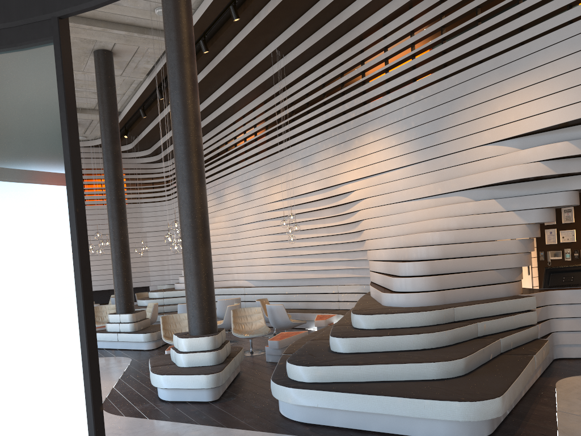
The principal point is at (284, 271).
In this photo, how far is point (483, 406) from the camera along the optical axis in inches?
156

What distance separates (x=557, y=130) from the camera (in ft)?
19.4

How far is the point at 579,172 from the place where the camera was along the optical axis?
234 inches

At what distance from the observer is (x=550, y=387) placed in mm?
5407

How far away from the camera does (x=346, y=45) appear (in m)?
8.77

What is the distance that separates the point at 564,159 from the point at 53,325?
19.7 feet

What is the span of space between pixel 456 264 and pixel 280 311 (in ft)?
12.3

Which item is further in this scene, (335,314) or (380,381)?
(335,314)

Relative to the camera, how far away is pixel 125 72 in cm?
1124

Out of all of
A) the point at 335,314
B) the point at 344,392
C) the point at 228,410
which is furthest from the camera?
the point at 335,314

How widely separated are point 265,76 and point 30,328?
32.8 ft

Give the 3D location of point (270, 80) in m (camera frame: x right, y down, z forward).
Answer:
(-0.31, -4.12, 10.74)

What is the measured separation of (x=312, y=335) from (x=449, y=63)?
14.4 ft

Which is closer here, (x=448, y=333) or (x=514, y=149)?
(x=448, y=333)

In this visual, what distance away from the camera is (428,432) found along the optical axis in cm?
419

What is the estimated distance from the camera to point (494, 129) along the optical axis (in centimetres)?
639

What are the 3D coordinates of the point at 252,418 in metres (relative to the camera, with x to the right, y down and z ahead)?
(-0.33, 1.50, 5.13)

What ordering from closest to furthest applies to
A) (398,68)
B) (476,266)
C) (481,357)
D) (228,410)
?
(481,357) → (228,410) → (476,266) → (398,68)

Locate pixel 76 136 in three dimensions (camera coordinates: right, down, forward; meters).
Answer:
(-0.69, -0.45, 1.66)

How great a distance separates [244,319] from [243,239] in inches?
175

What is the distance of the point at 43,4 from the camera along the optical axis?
5.27 feet

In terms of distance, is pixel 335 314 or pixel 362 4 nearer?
pixel 362 4

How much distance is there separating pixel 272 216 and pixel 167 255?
7.72 meters
